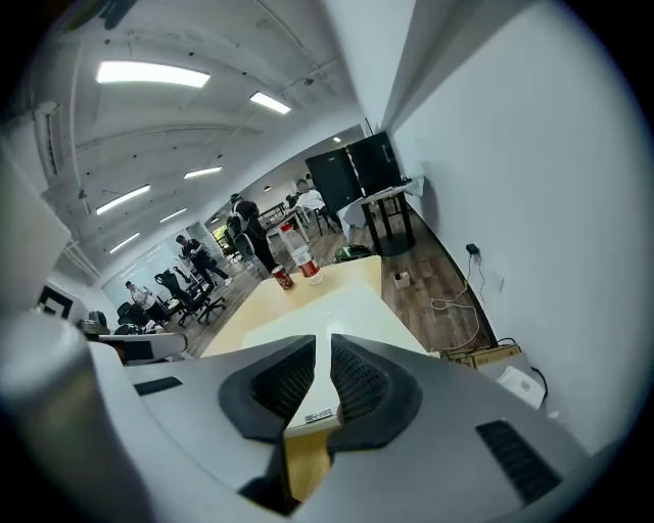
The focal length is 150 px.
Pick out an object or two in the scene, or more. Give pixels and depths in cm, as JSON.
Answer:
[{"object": "folder", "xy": [342, 304], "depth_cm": 30.7}]

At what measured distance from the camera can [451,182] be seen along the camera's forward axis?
80.3 centimetres

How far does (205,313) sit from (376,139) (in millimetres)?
3338

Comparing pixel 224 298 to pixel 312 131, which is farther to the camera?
pixel 312 131

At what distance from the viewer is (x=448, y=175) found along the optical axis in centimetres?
81.0

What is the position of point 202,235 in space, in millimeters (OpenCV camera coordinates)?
(-4173, -772, 4404)

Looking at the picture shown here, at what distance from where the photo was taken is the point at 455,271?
108.0cm

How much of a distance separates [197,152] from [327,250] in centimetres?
447.4

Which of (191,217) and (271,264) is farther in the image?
(191,217)

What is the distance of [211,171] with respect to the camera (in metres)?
3.19

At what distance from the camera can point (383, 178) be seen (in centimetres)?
119.7

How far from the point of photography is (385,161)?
1120mm

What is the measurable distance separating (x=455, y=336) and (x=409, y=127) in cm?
178.8

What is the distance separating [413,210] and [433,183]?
140.0 cm

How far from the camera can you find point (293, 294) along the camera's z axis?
54.0 centimetres

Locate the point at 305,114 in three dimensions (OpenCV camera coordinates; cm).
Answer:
(-55.6, -386.2, 324.4)

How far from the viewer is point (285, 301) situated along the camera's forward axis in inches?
20.68

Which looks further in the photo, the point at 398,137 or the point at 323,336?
the point at 398,137
